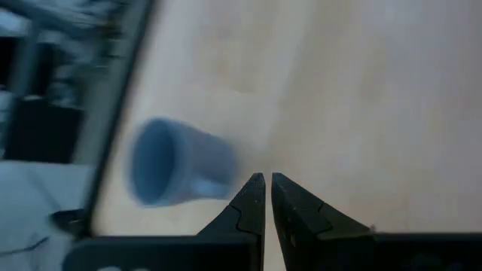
<question>find the forward offset of the blue cup at (183,165) from the fingertips along the approach axis
A) 4 in
B) 2 in</question>
<answer>A) 4 in</answer>
<question>gripper has to go right for the blue cup at (183,165)?
A) No
B) Yes</question>
<answer>A) No</answer>
